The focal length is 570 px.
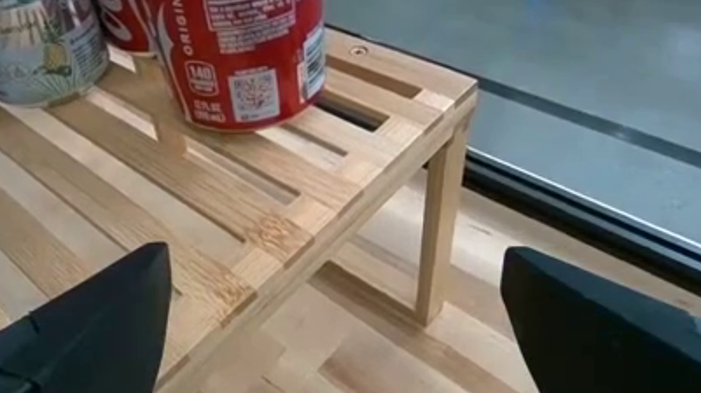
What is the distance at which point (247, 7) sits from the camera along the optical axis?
179 millimetres

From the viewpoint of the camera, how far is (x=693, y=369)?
67mm

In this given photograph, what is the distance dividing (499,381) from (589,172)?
59.77 inches

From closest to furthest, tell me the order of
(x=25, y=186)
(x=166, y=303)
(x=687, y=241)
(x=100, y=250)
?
(x=166, y=303)
(x=100, y=250)
(x=25, y=186)
(x=687, y=241)

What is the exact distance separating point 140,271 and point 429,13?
2493 mm

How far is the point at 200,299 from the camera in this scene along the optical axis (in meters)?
0.168

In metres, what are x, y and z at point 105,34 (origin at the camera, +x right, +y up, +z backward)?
(-0.114, 0.076, -0.250)

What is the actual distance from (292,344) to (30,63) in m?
0.216

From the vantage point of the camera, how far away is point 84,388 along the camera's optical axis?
68 millimetres

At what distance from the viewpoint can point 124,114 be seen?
234 millimetres

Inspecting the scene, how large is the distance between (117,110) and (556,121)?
5.963ft

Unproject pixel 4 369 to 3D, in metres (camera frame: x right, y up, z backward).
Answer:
(-0.037, -0.019, -0.058)

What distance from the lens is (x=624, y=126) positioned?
72.89 inches

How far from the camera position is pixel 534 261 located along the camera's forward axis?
3.89 inches

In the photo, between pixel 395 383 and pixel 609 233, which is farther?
pixel 609 233

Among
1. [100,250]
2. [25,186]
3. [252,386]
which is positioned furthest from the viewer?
[252,386]

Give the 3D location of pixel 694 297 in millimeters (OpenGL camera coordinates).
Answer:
(209, -61, -367)

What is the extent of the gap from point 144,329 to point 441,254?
24.3 cm

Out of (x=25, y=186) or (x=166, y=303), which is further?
(x=25, y=186)

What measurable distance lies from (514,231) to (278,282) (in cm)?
26.9

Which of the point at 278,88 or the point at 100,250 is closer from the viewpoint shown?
the point at 100,250

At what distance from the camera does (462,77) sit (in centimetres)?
24.9

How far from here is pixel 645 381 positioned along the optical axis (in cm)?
7.4
